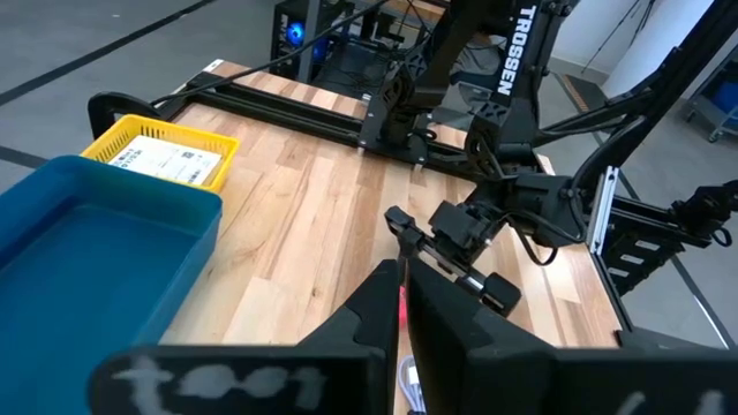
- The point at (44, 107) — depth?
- 6.0 feet.
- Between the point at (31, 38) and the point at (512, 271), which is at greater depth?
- The point at (31, 38).
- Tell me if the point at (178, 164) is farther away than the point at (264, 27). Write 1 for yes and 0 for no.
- 0
